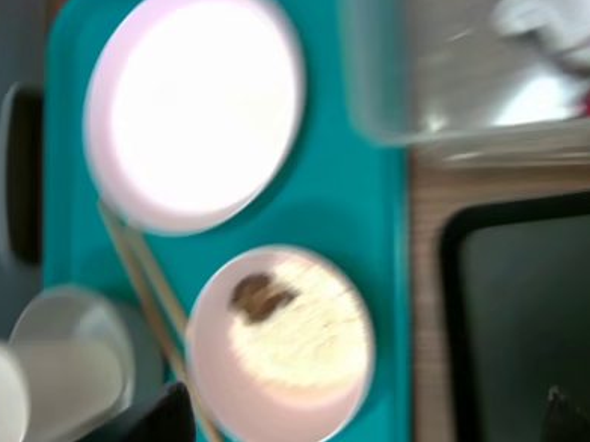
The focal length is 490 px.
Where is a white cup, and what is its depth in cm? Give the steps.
Location: (32, 388)
Edges: (7, 344), (54, 441)
Apparent size = sqrt((54 - 7)**2 + (441 - 344)**2) = 108 px
Physical size ~ 7.2 cm
Distance from the camera = focal length * physical size / apparent size = 490 * 7.2 / 108 = 32.7 cm
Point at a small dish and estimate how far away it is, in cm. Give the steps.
Location: (276, 426)
Edges: (222, 267), (341, 429)
Apparent size = sqrt((341 - 222)**2 + (429 - 267)**2) = 201 px
Physical size ~ 12.4 cm
Distance from the camera = focal length * physical size / apparent size = 490 * 12.4 / 201 = 30.2 cm
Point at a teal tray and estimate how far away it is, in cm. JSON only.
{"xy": [331, 208], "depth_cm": 33.5}
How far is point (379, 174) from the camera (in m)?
0.324
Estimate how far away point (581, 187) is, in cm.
28.4
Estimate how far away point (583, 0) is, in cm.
24.1
